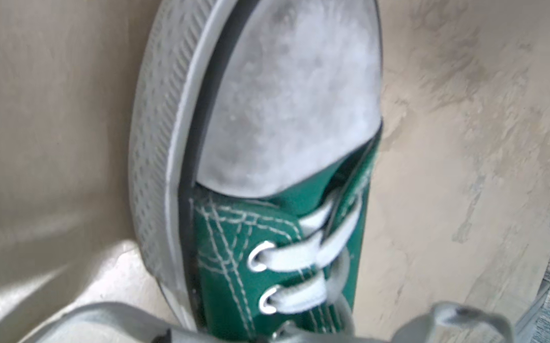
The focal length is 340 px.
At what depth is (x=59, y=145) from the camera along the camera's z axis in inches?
3.31

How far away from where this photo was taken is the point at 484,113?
10.31 inches

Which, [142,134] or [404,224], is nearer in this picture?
[142,134]

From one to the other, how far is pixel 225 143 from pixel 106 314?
0.238 feet

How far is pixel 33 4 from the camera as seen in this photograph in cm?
7.1

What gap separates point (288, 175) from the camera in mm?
85

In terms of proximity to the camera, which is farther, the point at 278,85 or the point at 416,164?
the point at 416,164

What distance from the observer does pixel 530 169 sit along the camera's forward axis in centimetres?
37.3

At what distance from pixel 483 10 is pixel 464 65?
0.096 ft

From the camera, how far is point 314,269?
0.107 metres

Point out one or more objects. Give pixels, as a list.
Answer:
- lace strand (107, 310)

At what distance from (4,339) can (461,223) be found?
1.002 feet

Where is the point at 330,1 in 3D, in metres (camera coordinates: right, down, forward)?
(0.011, -0.035, 0.077)

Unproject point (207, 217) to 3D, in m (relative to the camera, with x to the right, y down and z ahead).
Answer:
(-0.017, 0.010, 0.081)

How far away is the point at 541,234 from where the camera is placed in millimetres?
483

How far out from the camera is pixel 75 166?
0.290 ft

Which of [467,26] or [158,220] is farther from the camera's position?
[467,26]

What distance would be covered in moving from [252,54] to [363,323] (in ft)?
0.707
